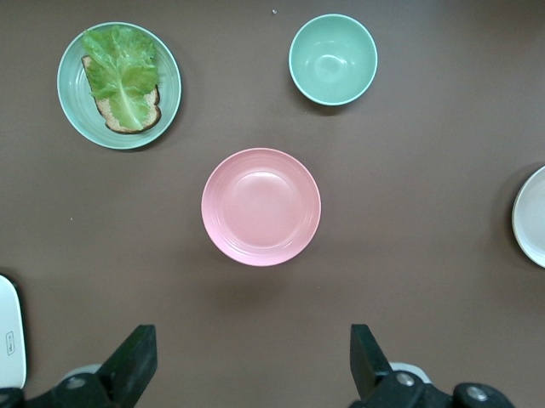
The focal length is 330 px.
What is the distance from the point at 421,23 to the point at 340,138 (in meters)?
0.234

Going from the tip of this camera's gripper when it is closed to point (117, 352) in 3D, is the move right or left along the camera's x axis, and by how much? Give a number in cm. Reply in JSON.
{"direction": "left", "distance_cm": 4.9}

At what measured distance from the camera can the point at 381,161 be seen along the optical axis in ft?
1.864

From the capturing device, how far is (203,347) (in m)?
0.598

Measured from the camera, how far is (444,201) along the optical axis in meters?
0.574

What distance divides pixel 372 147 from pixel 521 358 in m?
0.475

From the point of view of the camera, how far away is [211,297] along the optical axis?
59.0cm

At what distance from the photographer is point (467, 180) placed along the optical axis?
571mm

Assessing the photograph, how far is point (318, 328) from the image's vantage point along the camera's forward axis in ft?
1.951

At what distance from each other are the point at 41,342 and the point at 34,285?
0.109 m

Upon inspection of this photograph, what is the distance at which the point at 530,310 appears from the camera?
592 millimetres

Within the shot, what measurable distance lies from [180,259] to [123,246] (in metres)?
0.105

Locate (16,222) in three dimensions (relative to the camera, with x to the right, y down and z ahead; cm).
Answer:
(-45.6, 2.6, 57.7)

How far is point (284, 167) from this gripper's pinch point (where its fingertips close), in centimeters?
41.6

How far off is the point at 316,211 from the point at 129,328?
397 mm

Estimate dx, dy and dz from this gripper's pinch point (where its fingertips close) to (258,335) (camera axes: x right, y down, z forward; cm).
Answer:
(-2.0, 16.9, 43.2)

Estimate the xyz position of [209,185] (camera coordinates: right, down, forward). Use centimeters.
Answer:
(-10.9, -3.7, 55.3)

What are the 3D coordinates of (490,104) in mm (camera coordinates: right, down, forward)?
(367, -176, 559)

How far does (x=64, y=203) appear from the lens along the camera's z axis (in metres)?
0.574

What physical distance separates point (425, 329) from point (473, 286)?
11.7cm

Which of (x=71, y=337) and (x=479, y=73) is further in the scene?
(x=71, y=337)

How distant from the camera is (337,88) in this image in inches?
21.58

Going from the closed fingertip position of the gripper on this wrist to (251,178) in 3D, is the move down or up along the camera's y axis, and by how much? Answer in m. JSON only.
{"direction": "up", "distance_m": 0.112}
